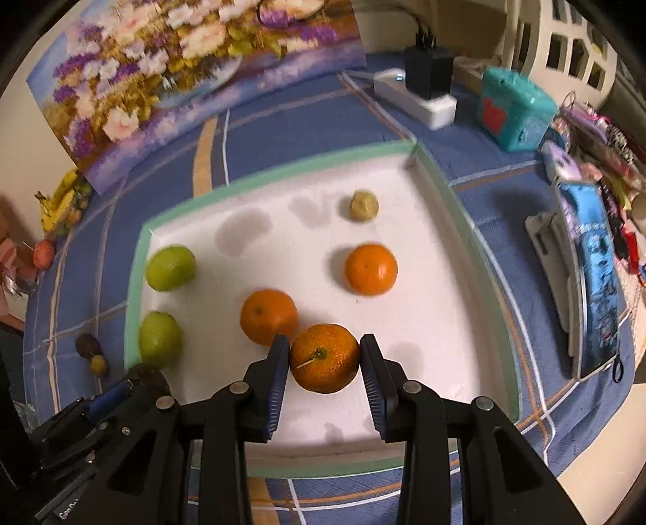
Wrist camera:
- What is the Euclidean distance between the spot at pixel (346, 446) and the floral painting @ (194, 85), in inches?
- About 19.3 inches
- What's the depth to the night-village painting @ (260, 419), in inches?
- Night-village painting not visible
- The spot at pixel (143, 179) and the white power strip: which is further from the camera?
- The spot at pixel (143, 179)
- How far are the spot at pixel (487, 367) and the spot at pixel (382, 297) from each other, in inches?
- About 3.6 inches
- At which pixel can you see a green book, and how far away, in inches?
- Not in this picture
